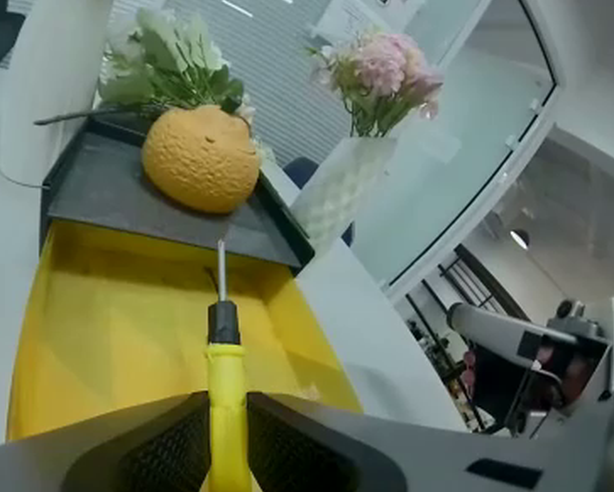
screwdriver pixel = (227, 415)
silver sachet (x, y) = Silver sachet not found.
